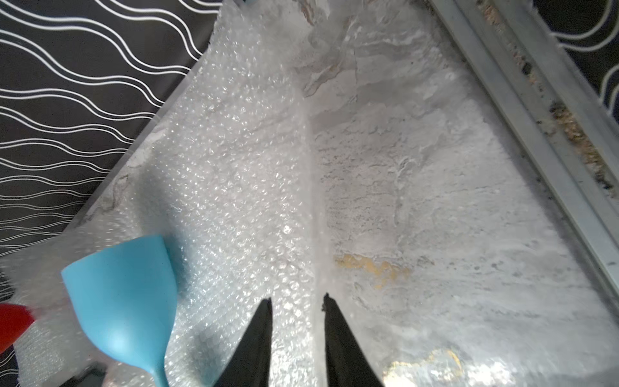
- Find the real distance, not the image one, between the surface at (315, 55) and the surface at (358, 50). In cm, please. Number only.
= 3.2
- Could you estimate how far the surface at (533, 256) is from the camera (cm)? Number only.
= 11.9
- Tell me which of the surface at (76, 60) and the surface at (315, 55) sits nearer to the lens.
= surface at (315, 55)
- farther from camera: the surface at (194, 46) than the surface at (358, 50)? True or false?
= True.
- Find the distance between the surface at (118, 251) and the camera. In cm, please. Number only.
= 19.8
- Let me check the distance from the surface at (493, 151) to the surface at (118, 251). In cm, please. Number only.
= 29.6
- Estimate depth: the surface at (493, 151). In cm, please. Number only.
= 12.3
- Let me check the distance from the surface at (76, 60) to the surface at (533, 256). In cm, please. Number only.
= 37.3
